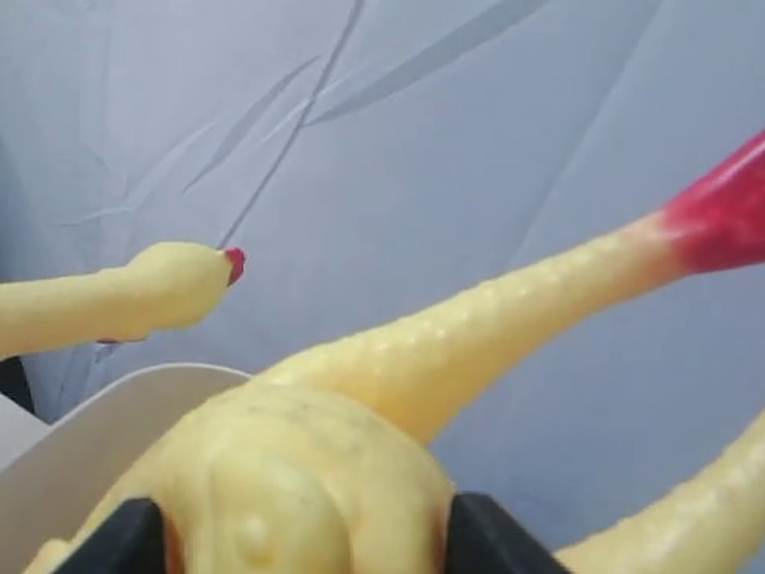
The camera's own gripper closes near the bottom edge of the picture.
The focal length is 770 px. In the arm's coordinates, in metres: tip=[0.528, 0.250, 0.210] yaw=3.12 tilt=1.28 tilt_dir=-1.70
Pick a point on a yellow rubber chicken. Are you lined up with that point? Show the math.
Yellow rubber chicken: at (299, 488)
Spot straight below the gripper: (302, 550)
Offset right in the image ≈ -0.010 m
Offset up in the image ≈ -0.011 m (as if seen from straight overhead; perspective puts the point's pixel above the landing spot)
Image right, in the arm's axes = (cos(yaw), sin(yaw)) = (cos(3.12), sin(3.12)) = (-1.000, 0.022)
Image up, in the arm's axes = (-sin(yaw), cos(yaw)) = (-0.022, -1.000)
Move = offset right × image right + offset up × image up = -0.010 × (-1.000, 0.022) + (-0.011) × (-0.022, -1.000) = (0.010, 0.011) m
Goal = tip + move = (0.528, 0.250) + (0.010, 0.011) = (0.538, 0.261) m
Distance to move = √(0.010² + 0.011²) = 0.015 m
Lined up (within 0.02 m)? 0.015 < 0.02, so yes
